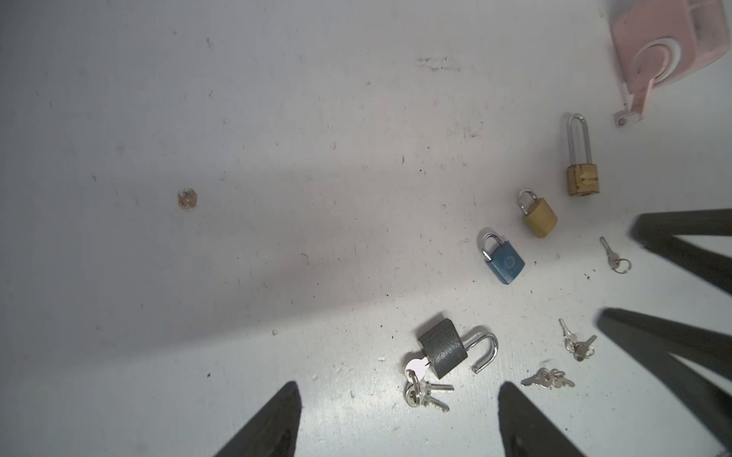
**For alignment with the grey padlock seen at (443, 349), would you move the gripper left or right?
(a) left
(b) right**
(b)

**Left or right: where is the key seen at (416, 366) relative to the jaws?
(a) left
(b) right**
(b)

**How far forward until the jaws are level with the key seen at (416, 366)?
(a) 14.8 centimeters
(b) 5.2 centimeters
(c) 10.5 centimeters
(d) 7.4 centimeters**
(d)

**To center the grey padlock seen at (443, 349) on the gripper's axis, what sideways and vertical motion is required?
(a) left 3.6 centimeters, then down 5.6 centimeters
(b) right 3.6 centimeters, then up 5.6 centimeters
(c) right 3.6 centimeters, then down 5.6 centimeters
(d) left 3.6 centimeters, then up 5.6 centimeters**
(c)

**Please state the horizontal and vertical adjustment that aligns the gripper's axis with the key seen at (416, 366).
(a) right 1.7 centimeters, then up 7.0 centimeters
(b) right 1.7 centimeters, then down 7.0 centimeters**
(b)

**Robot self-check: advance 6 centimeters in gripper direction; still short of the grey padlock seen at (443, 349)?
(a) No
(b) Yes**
(b)

